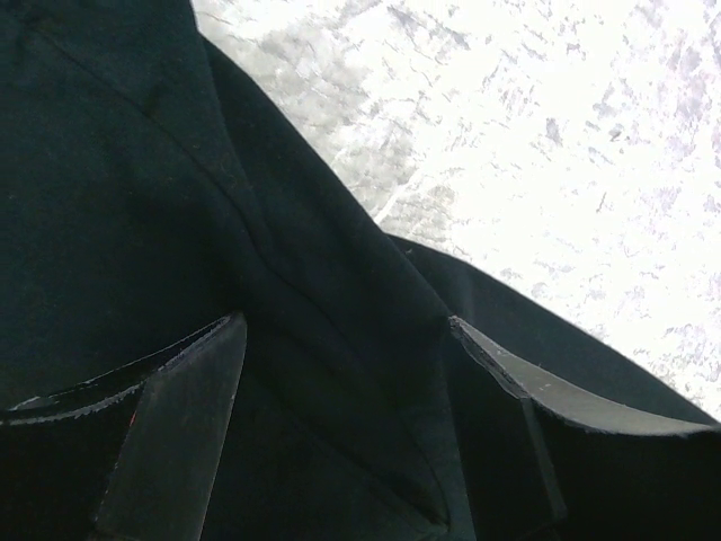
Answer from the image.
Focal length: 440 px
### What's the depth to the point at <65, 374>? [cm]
~13.1 centimetres

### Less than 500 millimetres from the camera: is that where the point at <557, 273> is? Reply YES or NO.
YES

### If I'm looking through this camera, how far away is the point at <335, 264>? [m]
~0.156 metres

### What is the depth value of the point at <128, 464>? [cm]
~7.8 centimetres

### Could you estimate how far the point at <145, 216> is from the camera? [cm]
~13.5 centimetres

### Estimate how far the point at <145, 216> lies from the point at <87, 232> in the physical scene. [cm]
~1.7 centimetres

